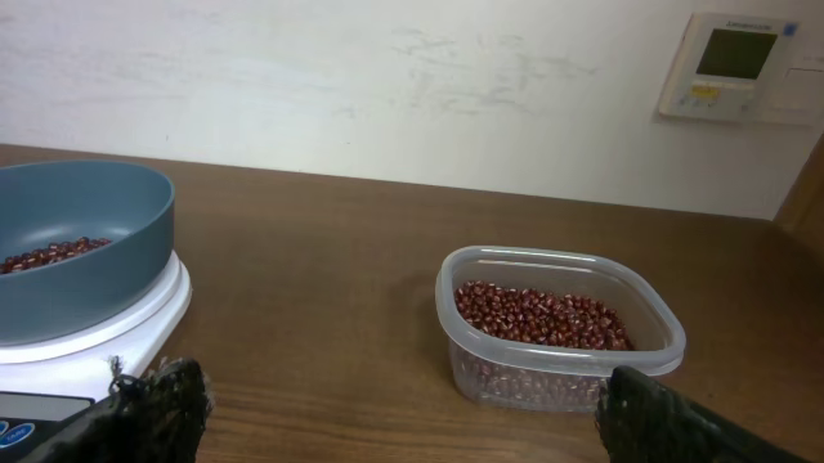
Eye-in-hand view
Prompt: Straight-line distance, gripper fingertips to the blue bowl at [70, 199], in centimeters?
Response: 37.4 centimeters.

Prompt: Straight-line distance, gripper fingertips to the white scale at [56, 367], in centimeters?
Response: 27.9 centimeters.

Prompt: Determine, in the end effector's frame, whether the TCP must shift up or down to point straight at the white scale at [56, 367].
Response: Down.

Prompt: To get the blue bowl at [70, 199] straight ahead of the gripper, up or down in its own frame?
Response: Down.

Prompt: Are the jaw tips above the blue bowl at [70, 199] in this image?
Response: No.

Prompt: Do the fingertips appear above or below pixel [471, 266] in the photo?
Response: Below.

